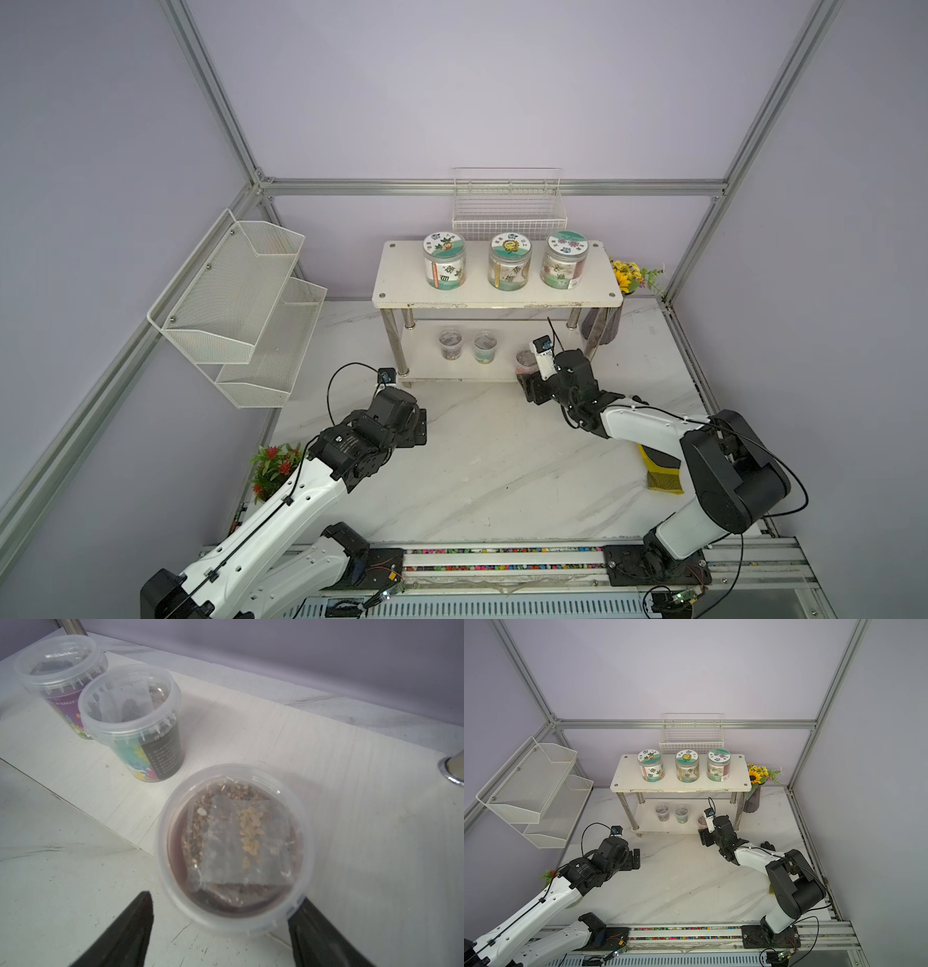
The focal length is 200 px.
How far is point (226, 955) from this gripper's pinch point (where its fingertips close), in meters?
0.107

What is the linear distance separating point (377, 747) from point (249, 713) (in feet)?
0.425

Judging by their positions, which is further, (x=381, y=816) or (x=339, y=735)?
(x=339, y=735)

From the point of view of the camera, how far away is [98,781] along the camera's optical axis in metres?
0.170

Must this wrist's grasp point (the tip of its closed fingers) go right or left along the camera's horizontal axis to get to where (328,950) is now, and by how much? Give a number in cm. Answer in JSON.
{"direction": "right", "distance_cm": 3.6}

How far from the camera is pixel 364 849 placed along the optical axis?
0.150m

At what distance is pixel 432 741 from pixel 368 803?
22.8 cm

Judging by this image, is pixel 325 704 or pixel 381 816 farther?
pixel 325 704

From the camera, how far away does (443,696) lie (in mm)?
321

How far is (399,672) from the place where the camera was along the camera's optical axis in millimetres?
319

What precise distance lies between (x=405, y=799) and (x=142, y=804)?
0.218m

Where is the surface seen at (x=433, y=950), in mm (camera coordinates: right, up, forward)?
(115, -84, 123)

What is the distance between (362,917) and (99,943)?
144 millimetres

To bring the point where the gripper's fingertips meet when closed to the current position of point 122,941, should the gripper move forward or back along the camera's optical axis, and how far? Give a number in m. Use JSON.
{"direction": "back", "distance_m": 0.027}

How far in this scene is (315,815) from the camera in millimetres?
162

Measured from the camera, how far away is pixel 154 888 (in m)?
0.189

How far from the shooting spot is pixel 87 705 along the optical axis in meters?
0.125

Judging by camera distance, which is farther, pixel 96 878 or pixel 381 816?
pixel 96 878

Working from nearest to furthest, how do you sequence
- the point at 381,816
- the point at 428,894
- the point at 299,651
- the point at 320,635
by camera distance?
1. the point at 428,894
2. the point at 381,816
3. the point at 320,635
4. the point at 299,651

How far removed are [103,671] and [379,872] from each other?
0.264m

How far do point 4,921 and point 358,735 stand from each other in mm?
379

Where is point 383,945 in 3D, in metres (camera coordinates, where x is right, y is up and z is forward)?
(0.088, -0.083, 0.123)

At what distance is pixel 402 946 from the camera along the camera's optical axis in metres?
0.123

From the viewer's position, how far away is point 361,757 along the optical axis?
0.192 meters

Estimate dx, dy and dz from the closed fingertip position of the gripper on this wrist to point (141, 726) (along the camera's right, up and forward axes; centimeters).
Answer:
(-5.0, 8.8, 2.1)

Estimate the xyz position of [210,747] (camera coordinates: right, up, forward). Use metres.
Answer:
(-0.023, 0.042, 0.193)

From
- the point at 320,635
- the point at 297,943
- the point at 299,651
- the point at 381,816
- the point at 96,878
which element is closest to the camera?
the point at 297,943
